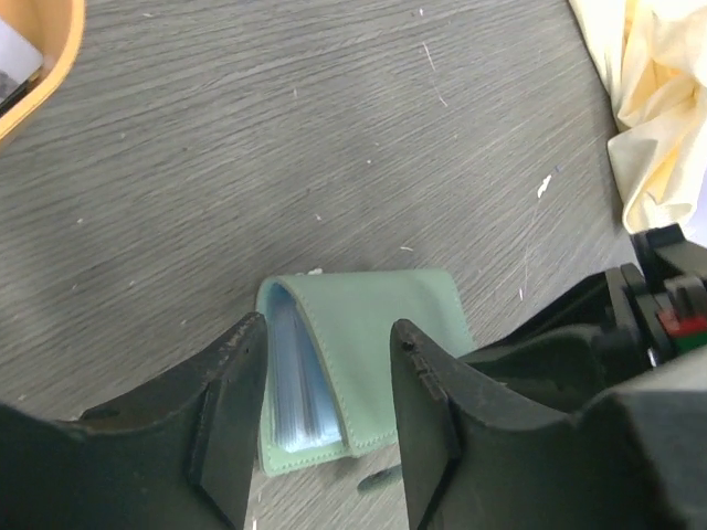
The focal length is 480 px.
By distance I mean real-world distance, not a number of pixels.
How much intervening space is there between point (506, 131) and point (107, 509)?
1.098ft

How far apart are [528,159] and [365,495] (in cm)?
25.6

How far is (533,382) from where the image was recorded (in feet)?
0.546

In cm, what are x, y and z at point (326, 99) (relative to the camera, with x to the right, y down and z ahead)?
(-1.3, -7.7, 22.2)

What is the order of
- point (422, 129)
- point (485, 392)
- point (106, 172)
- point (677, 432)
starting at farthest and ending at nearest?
1. point (422, 129)
2. point (106, 172)
3. point (485, 392)
4. point (677, 432)

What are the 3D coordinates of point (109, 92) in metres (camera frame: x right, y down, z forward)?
(-0.082, -0.058, 0.156)

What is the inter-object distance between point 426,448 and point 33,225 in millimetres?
131

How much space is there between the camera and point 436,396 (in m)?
0.081

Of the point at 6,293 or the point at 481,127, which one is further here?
the point at 481,127

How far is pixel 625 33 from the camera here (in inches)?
17.14

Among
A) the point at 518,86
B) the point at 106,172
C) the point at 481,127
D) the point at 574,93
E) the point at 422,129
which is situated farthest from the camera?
the point at 574,93

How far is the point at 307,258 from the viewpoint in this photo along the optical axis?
0.211 m

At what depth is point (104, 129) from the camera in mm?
155

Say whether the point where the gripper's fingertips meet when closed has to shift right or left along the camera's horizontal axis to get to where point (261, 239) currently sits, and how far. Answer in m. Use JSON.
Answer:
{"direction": "left", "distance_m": 0.030}

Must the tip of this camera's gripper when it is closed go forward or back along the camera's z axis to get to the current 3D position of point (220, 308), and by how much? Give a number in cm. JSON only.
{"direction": "forward", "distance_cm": 3.3}

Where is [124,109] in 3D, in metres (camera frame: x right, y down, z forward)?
(-0.078, -0.053, 0.159)

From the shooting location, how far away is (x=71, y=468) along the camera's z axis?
0.136 feet

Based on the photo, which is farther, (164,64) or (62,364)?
(164,64)

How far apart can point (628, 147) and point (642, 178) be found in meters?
0.032

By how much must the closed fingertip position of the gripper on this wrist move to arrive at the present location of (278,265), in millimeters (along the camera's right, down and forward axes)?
(-23, -19, 52)

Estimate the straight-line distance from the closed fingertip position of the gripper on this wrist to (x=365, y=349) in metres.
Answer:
0.048

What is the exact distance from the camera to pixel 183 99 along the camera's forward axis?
174mm

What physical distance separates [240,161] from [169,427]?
145 mm

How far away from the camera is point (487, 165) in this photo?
31.4 centimetres

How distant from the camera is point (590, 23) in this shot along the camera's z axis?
0.414 meters

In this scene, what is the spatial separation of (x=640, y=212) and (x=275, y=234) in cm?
38.8

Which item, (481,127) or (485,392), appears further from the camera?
(481,127)
